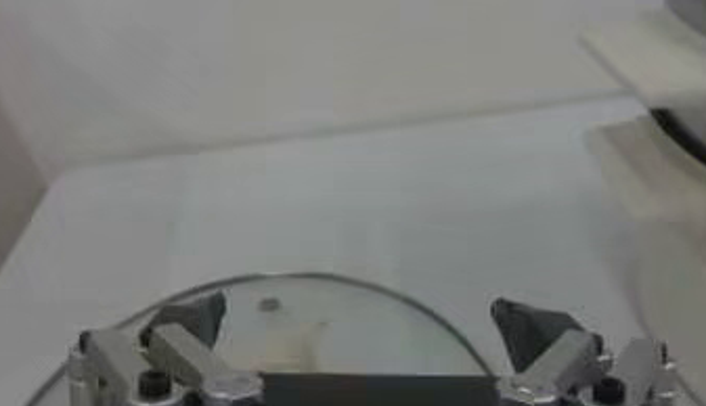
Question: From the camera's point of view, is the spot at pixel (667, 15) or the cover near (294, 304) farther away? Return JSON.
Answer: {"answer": "cover near (294, 304)"}

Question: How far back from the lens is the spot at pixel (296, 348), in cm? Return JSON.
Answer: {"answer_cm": 42.3}

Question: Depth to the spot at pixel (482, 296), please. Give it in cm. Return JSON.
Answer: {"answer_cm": 45.9}

